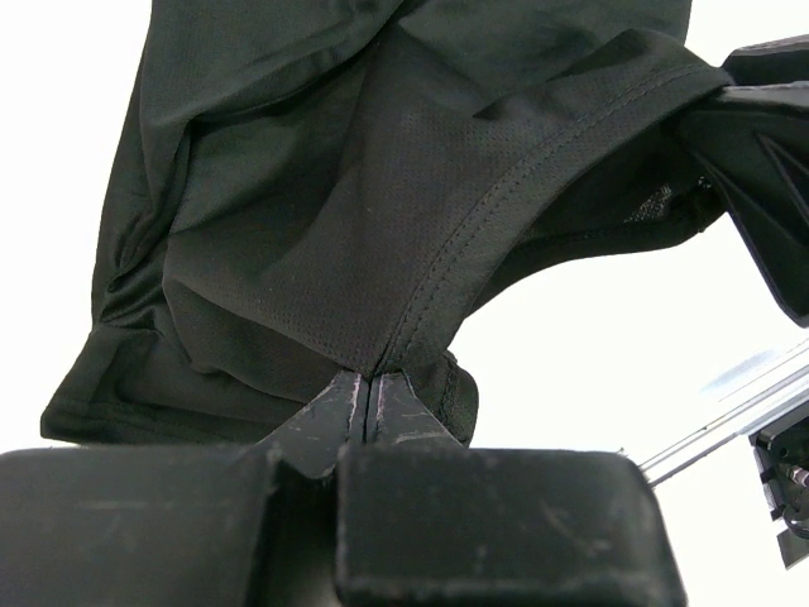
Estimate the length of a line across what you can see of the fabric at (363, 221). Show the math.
Real size: about 25.8 cm
Opposite edges: (103, 221), (713, 221)
Size in the image = 713 - 103 = 610 px
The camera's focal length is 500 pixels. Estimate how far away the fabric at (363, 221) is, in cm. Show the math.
Distance from the camera = focal length * real size / size in the image = 500 * 25.8 / 610 = 21.1 cm
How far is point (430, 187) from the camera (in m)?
0.158
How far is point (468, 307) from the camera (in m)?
0.136
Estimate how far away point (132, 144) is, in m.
0.222
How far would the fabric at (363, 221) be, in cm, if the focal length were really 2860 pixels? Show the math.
Distance from the camera = focal length * real size / size in the image = 2860 * 25.8 / 610 = 121.0 cm
